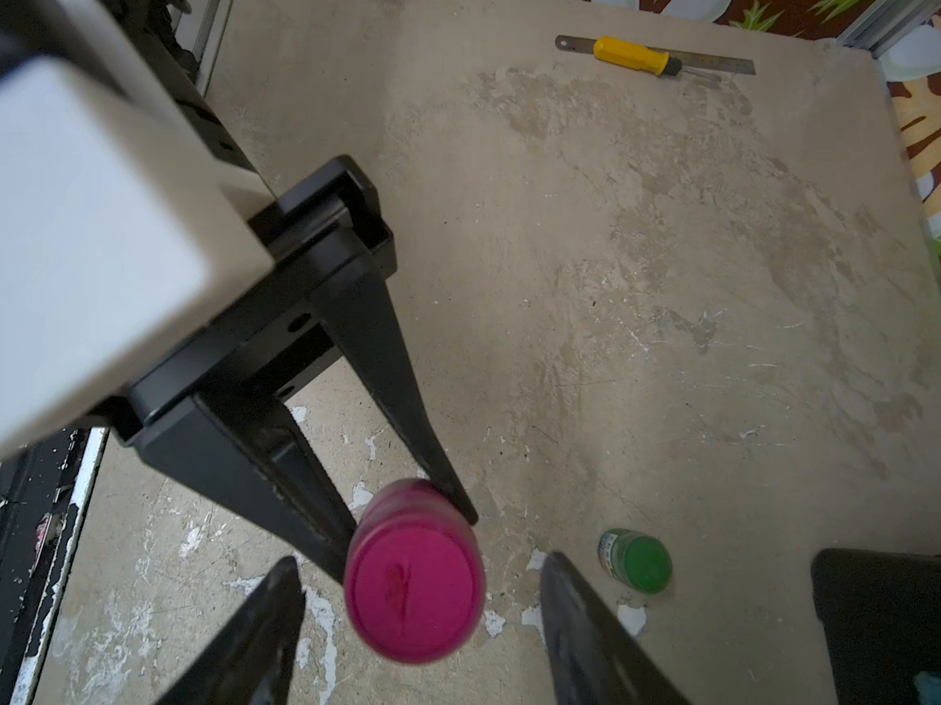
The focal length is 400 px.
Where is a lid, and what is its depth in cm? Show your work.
Position in the image: (415, 589)
Edge pixels: (344, 571), (484, 571)
Span in the image = 484 - 344 = 140 px
Real span ~ 3.2 cm
Depth = focal length * real span / span in the image = 400 * 3.2 / 140 = 9.1 cm
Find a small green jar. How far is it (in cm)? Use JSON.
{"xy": [637, 560], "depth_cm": 25.6}
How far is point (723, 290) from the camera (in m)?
0.357
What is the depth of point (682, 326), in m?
0.343
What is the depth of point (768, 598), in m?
0.291
